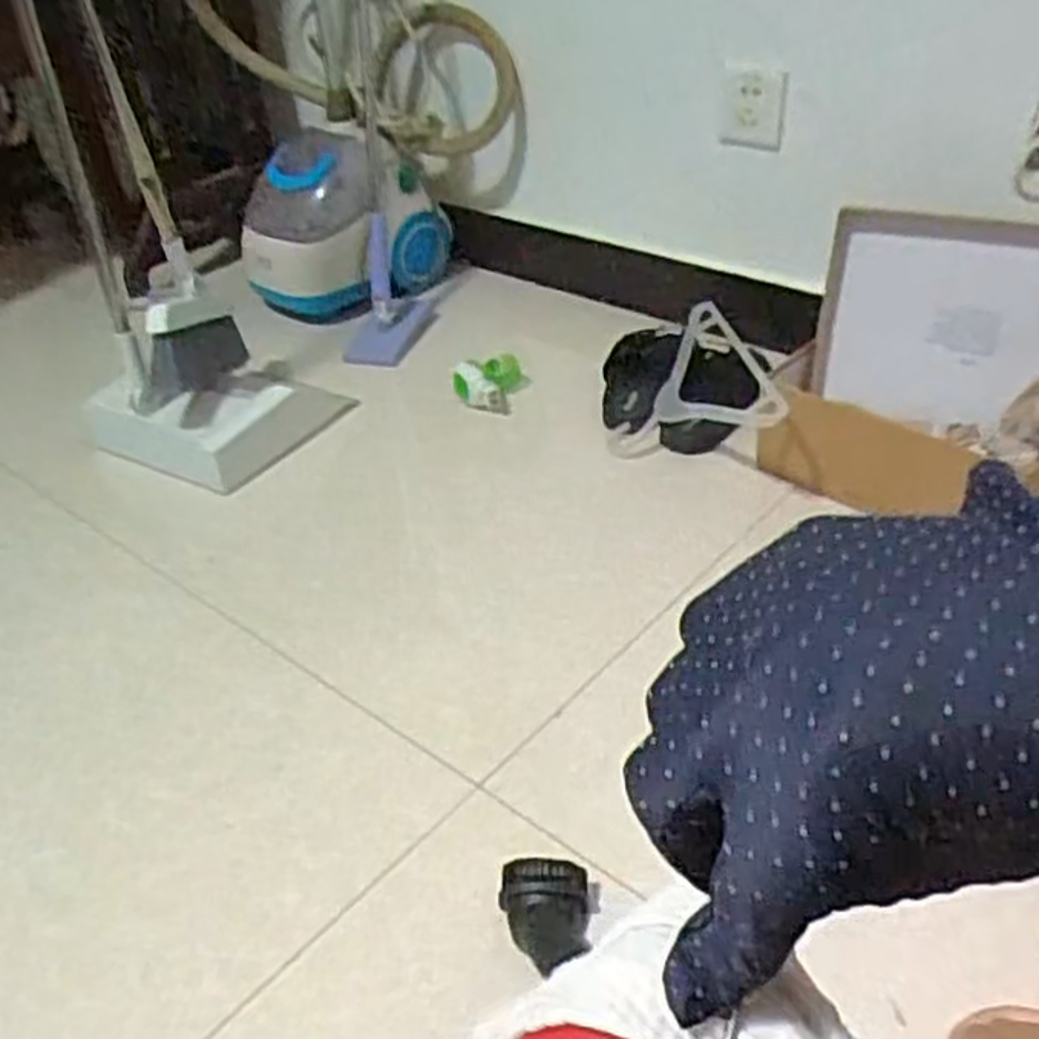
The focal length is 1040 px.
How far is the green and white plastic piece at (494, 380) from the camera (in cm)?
134.8
